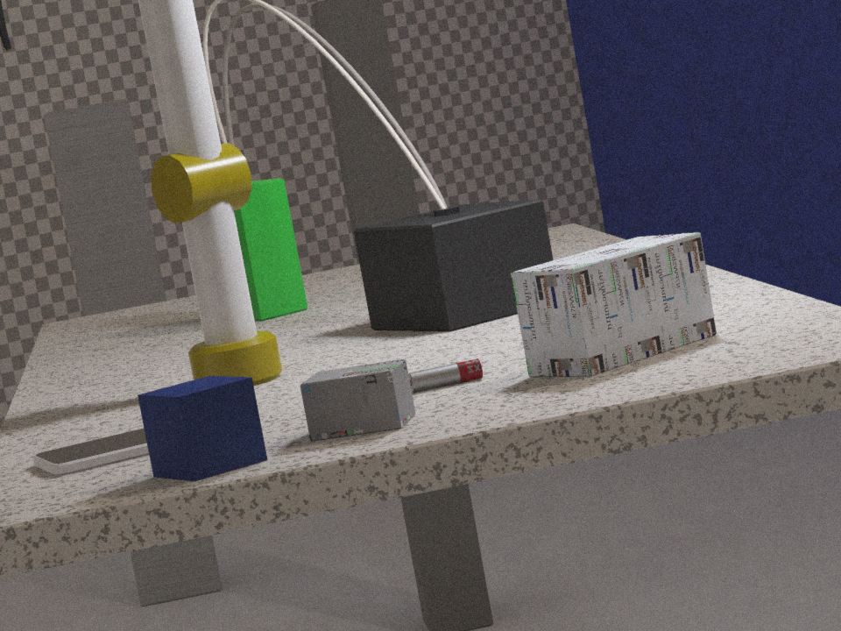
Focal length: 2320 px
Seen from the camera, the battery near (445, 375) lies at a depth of 1.60 m.
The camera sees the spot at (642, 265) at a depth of 1.57 m.
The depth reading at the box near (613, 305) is 1.55 m.
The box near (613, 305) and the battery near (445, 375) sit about 0.13 m from each other.
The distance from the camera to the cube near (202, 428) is 1.41 m.
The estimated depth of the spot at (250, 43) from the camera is 5.64 m.
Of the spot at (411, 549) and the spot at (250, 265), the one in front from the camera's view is the spot at (250, 265).
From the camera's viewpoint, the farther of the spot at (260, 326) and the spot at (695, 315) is the spot at (260, 326).
